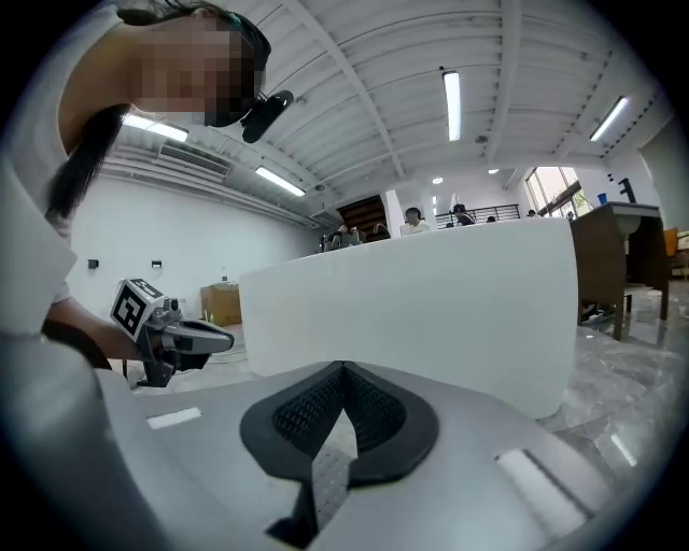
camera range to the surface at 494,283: 29.8 centimeters
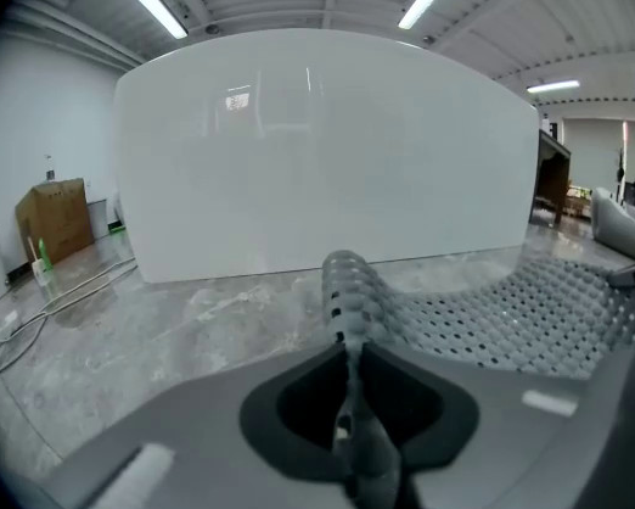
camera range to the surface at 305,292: 33.7 centimeters
